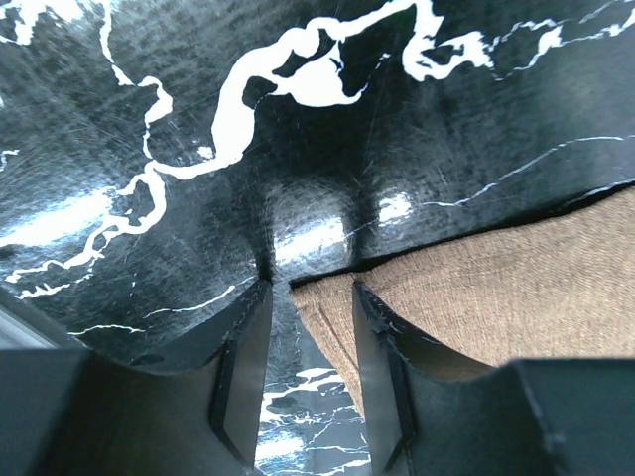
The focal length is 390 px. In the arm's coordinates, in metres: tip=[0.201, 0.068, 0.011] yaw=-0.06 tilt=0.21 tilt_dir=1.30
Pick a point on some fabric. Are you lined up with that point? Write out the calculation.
Fabric: pixel (541, 290)
Going straight down, the gripper lands at: (313, 285)
Error right in the picture ≈ 0.092 m
Error up in the picture ≈ -0.004 m
Picture right, in the arm's axes = (cos(yaw), sin(yaw)) = (cos(-0.06), sin(-0.06)) = (0.998, -0.060)
Picture up, in the arm's axes = (-sin(yaw), cos(yaw)) = (0.060, 0.998)
Move = error right · picture right + error up · picture up = 0.092 · (0.998, -0.060) + (-0.004) · (0.060, 0.998) = (0.092, -0.010) m
New position = tip + move = (0.201, 0.068) + (0.092, -0.010) = (0.293, 0.058) m
Distance to move = √(0.092² + (-0.010)²) = 0.093 m
Lined up (within 0.02 m)? 0.093 ≥ 0.02, so no
